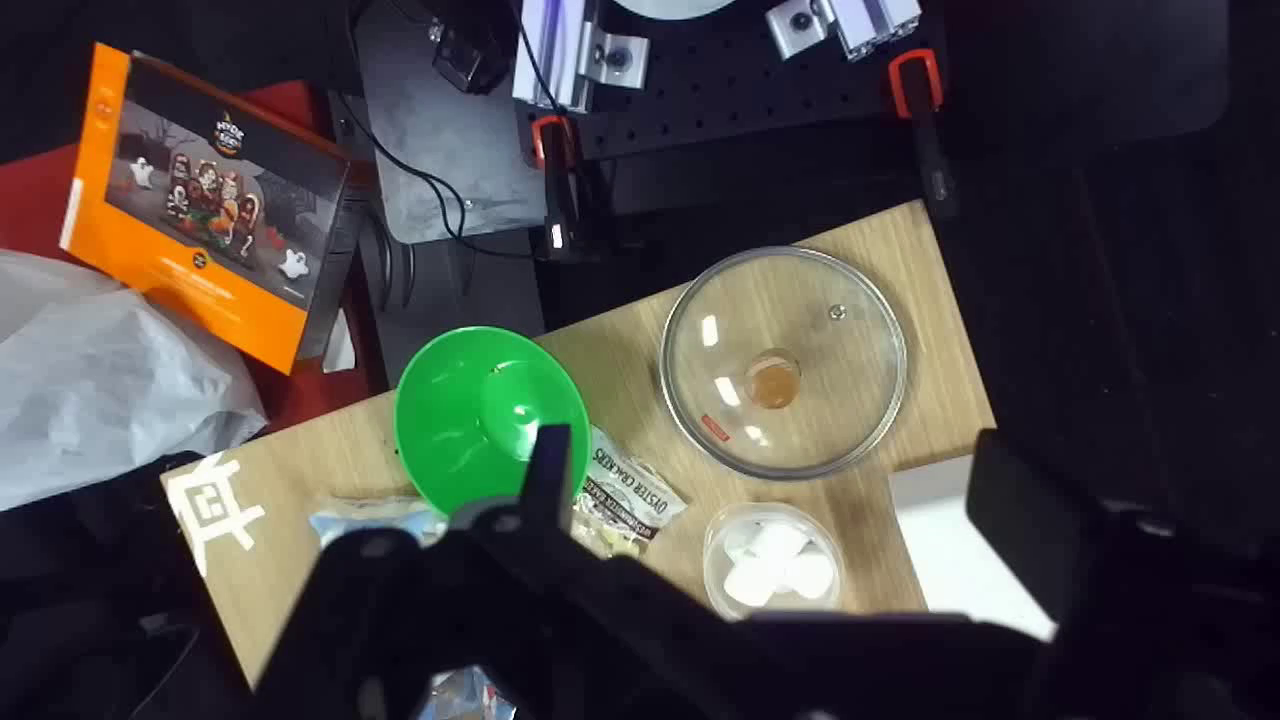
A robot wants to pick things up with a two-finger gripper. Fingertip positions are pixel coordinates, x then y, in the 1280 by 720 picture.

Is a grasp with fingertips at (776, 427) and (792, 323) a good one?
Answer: Yes

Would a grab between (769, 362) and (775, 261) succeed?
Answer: No

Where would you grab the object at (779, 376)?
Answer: [[741, 353], [811, 397]]

